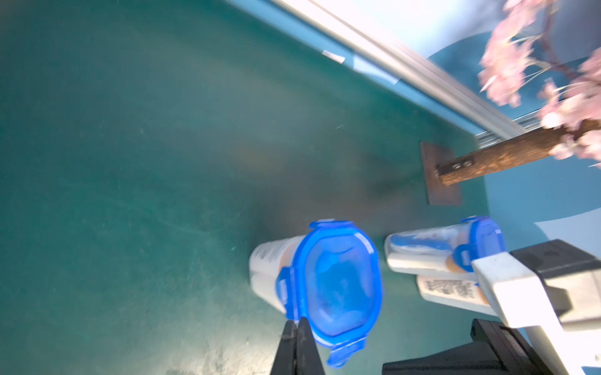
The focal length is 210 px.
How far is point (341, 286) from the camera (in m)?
0.159
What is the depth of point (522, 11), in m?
0.290
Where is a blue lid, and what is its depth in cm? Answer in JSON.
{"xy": [328, 288], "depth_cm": 15.4}
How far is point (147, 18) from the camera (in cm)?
25.7
